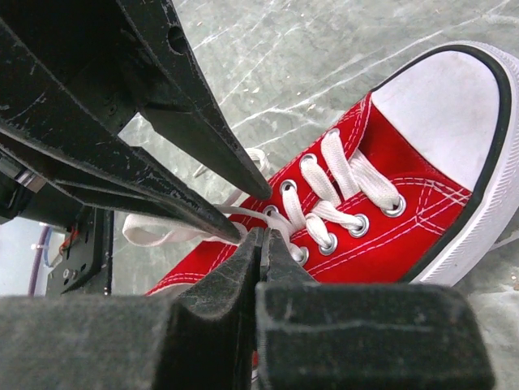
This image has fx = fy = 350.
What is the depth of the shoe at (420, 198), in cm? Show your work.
Actual size ≈ 8.5 cm
Opposite edges: (351, 107), (472, 267)
Apparent size = √((472 − 351)² + (267 − 107)²) = 201 px
Distance = focal length × actual size / apparent size = 350 × 8.5 / 201 = 14.8 cm
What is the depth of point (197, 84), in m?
0.133
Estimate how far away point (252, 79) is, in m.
0.300
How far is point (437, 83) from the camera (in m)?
0.138
